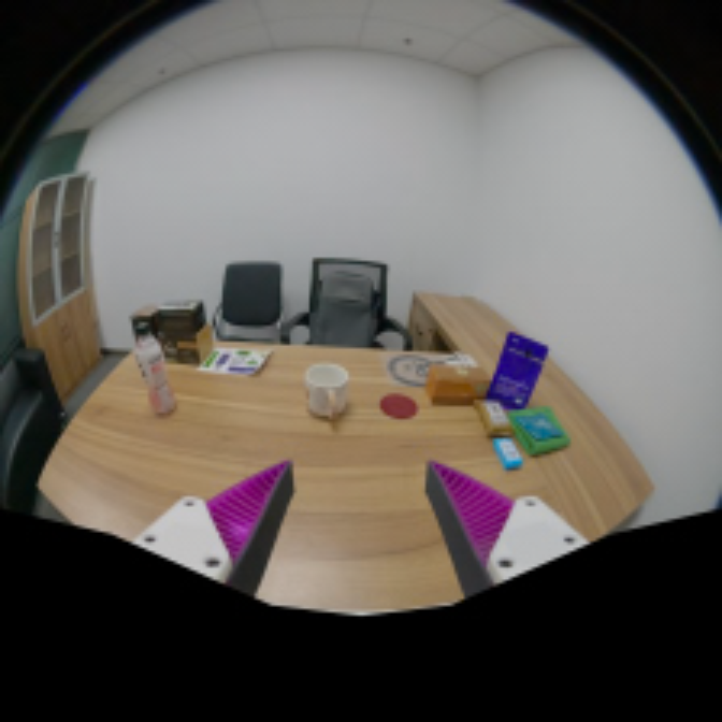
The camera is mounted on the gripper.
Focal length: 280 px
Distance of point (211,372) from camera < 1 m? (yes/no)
yes

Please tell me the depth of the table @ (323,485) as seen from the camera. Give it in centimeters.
44.2 cm

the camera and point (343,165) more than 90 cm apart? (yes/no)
yes

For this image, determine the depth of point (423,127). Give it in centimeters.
136.1 cm

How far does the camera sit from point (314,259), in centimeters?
147.3 cm

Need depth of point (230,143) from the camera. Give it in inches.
50.7 in

